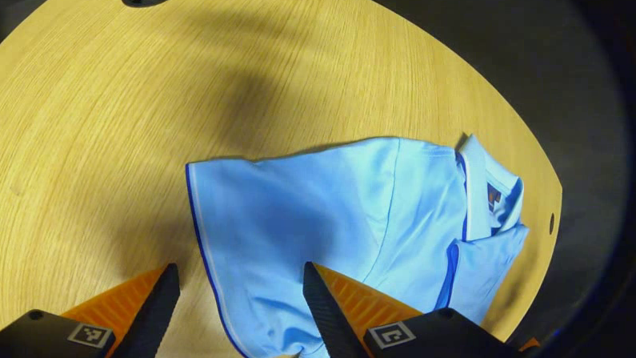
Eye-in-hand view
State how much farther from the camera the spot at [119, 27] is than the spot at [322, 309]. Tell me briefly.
0.022 m behind.
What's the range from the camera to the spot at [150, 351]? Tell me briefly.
Around 0.067 m.
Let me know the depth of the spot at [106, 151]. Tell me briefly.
0.122 m.
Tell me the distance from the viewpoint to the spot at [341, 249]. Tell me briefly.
I'd say 0.173 m.
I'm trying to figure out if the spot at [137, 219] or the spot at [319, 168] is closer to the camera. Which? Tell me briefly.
the spot at [137, 219]
